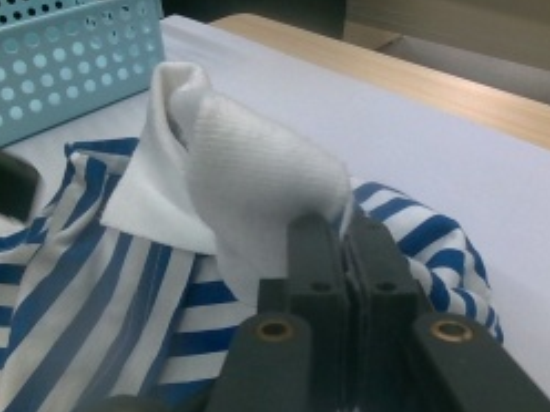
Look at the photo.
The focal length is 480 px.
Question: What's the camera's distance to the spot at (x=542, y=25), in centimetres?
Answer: 123.1 cm

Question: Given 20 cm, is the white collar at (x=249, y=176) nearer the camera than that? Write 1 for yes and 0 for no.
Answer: 1

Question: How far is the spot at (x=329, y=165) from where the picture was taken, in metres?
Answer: 0.111 m

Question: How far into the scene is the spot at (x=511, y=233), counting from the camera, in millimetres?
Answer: 262 mm

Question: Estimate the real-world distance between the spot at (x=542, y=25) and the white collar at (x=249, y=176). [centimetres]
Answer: 139.5 cm

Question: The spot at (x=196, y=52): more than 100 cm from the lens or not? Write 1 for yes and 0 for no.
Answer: 0

